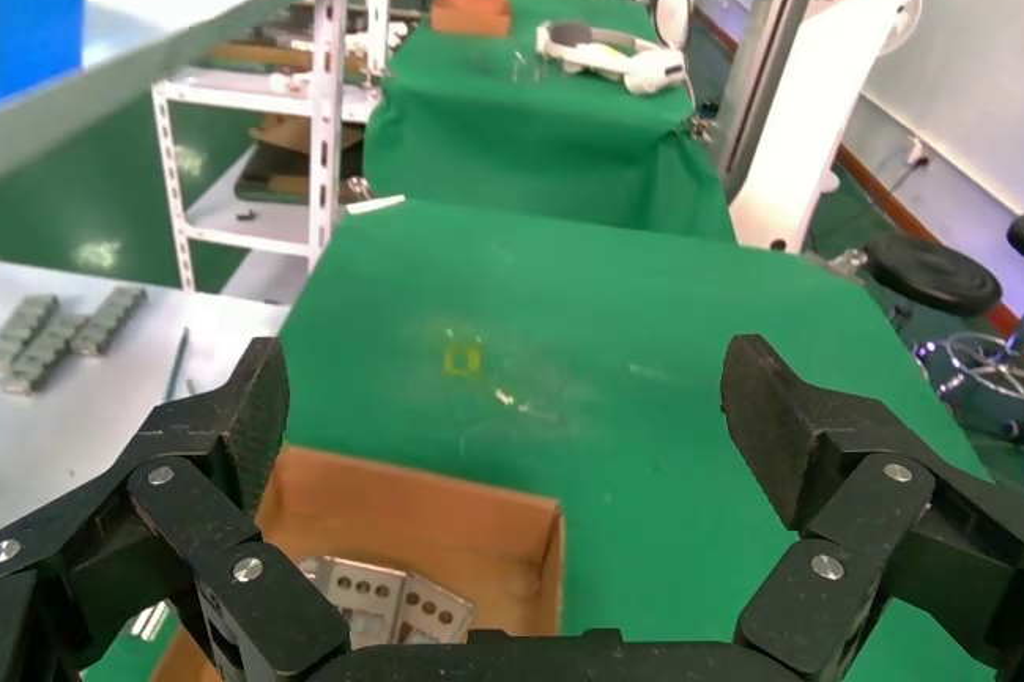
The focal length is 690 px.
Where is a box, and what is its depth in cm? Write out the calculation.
Pixel: (465, 11)
Opposite edges: (432, 10), (509, 15)
Span in pixels = √((509 − 432)² + (15 − 10)²) = 77 px
True span ≈ 17.2 cm
Depth = focal length × true span ÷ span in pixels = 690 × 17.2 ÷ 77 = 154.1 cm
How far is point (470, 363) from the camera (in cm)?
59.9
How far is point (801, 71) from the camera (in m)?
1.626
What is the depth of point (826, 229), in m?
2.817
